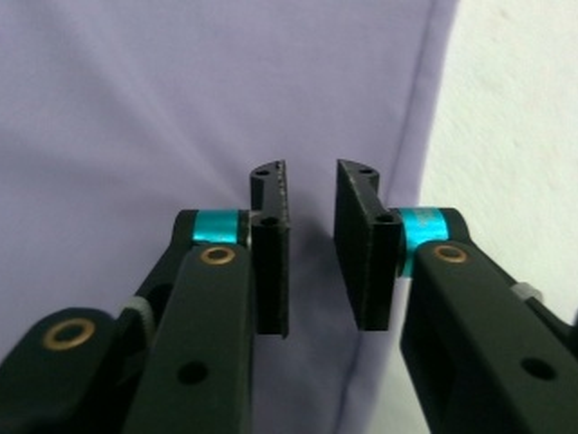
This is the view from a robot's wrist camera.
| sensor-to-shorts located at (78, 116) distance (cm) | 12.6 |
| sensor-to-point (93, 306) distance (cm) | 10.2 |
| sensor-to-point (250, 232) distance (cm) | 8.5 |
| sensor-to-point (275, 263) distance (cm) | 8.3 |
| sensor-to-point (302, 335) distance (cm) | 10.4 |
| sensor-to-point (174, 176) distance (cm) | 11.9 |
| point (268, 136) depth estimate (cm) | 12.8 |
